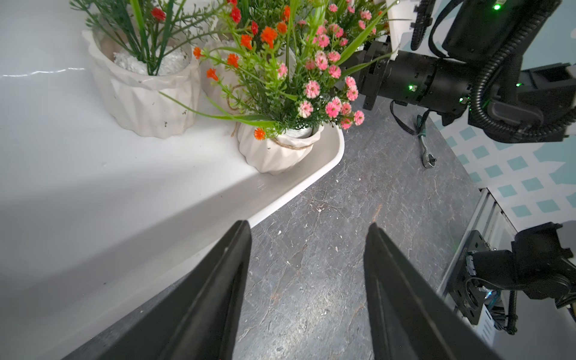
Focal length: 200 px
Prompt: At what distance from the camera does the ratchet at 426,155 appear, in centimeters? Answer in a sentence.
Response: Relative to the camera, the ratchet at 426,155 sits at a depth of 47.8 centimeters.

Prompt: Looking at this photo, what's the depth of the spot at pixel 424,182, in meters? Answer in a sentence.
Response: Seen from the camera, the spot at pixel 424,182 lies at a depth of 0.452 meters.

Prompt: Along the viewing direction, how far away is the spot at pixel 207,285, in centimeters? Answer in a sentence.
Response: Measured from the camera, the spot at pixel 207,285 is 6.0 centimeters away.

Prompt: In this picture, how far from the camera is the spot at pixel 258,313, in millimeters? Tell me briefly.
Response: The depth of the spot at pixel 258,313 is 217 millimeters.

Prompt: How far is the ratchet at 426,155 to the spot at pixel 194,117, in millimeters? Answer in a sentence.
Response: A straight line from the ratchet at 426,155 to the spot at pixel 194,117 would be 499 millimeters long.

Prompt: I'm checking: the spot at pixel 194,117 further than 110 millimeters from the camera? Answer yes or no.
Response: yes

